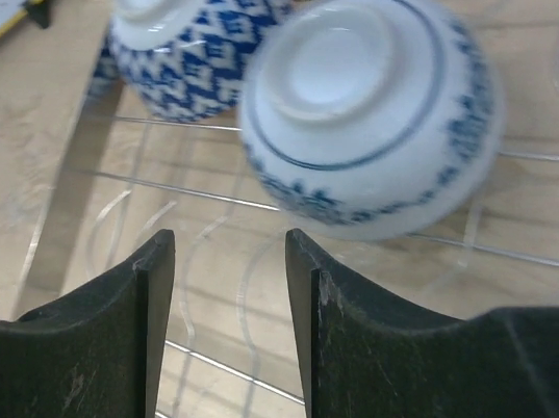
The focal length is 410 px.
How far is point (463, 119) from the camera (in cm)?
14.2
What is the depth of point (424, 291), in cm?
20.9
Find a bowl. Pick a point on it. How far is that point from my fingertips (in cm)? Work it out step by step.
Where the fingertips would meet: pixel (229, 238), depth ~ 15.0 cm
Bowl: pixel (373, 111), depth ~ 14.2 cm
Ahead = object depth - fingertip depth = 14.2 - 15.0 = -0.8 cm
Right of the fingertips ~ 5.0 cm
Down from the fingertips ~ -4.5 cm
Straight-line distance = sqrt(ahead**2 + right**2 + down**2) = sqrt((-0.8)**2 + 5.0**2 + (-4.5)**2) = 6.8 cm
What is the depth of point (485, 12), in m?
0.23
